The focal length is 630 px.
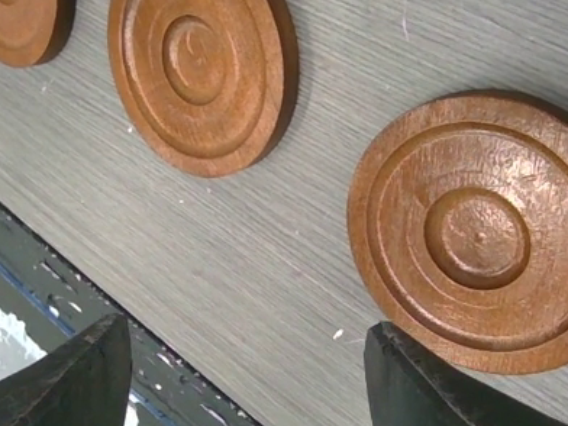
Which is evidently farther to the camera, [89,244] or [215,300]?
[89,244]

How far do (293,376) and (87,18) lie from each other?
0.22 metres

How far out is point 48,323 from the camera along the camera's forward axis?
0.48 metres

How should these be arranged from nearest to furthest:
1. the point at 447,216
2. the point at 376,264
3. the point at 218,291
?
the point at 447,216 → the point at 376,264 → the point at 218,291

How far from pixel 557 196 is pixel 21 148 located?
345mm

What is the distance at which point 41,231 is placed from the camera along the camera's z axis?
44.6 centimetres

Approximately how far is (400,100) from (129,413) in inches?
12.67

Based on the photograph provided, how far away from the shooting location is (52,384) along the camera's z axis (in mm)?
96

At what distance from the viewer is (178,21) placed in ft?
0.96

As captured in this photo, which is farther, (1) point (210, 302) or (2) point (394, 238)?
(1) point (210, 302)

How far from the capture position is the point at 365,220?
26.1cm

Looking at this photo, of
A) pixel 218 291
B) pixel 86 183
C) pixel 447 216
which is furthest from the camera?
pixel 86 183

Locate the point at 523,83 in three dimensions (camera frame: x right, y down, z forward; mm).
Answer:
(81, -43, 217)

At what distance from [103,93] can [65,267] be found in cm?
14.9

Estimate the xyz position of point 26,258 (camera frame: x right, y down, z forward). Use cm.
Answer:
(-19.7, 3.5, 46.9)

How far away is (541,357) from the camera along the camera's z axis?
9.16 inches

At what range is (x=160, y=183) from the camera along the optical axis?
0.35 meters

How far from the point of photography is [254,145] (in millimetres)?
284

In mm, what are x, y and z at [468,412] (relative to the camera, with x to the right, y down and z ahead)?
(26, 28, 88)

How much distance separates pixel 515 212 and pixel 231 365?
0.20 m

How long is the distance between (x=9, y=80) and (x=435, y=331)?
310 mm

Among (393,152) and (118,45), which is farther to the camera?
(118,45)

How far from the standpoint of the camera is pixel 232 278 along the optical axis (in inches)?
13.31
